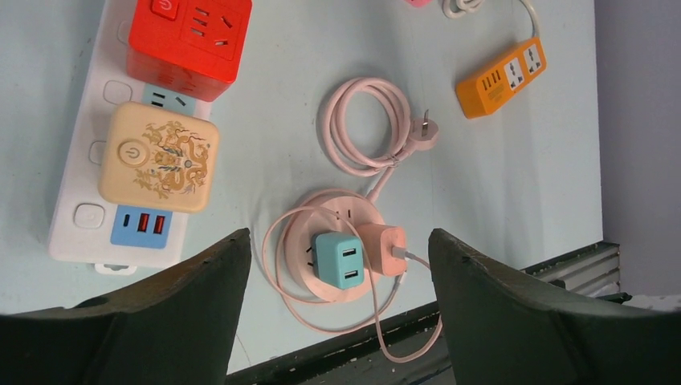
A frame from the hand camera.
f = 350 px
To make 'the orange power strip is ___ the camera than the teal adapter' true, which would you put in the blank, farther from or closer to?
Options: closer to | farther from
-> farther from
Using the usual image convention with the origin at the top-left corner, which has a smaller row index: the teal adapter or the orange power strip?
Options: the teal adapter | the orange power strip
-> the orange power strip
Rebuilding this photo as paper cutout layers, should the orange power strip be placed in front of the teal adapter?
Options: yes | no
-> no
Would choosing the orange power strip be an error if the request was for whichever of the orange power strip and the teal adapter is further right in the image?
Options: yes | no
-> no
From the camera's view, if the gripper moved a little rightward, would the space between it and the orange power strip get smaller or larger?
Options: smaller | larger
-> smaller
